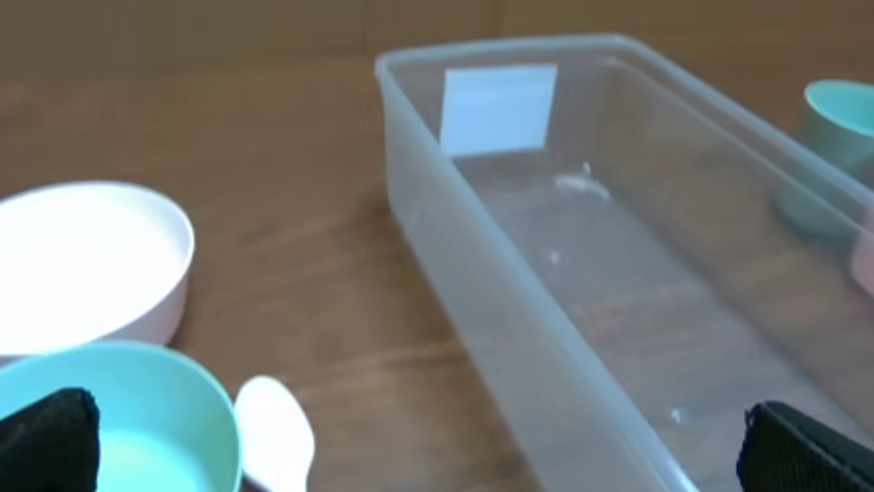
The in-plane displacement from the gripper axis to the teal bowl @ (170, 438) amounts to 4.1 inches to the left and 5.5 inches down.
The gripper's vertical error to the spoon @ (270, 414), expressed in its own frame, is 5.9 inches down.
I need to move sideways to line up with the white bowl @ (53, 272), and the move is 8.0 inches to the left.
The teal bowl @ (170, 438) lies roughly 8.5 inches from the fingertips.
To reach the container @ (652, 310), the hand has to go right.
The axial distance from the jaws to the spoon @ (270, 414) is 6.0 inches.
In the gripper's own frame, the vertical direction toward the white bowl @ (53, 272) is down.
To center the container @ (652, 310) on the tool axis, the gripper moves 5.2 inches to the right and 6.2 inches down.
